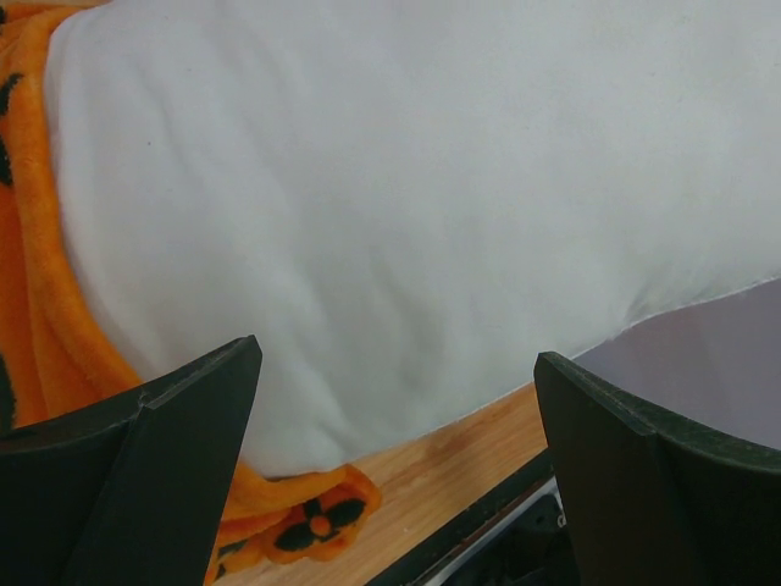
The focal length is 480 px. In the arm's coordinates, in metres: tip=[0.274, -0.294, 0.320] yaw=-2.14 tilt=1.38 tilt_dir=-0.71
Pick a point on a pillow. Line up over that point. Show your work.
Pillow: at (430, 194)
Going straight down, the gripper lands at: (294, 401)
Error right in the image ≈ 0.017 m
Error up in the image ≈ 0.072 m
Image right, in the arm's axes = (cos(yaw), sin(yaw)) = (cos(-2.14), sin(-2.14)) = (-0.539, -0.842)
Image up, in the arm's axes = (-sin(yaw), cos(yaw)) = (0.842, -0.539)
Move = error right · image right + error up · image up = 0.017 · (-0.539, -0.842) + 0.072 · (0.842, -0.539) = (0.051, -0.053) m
Target = tip + move = (0.274, -0.294) + (0.051, -0.053) = (0.325, -0.347) m
Length of the move = √(0.051² + (-0.053)²) = 0.074 m
Lined up to begin with (within 0.02 m)? 0.074 ≥ 0.02, so no
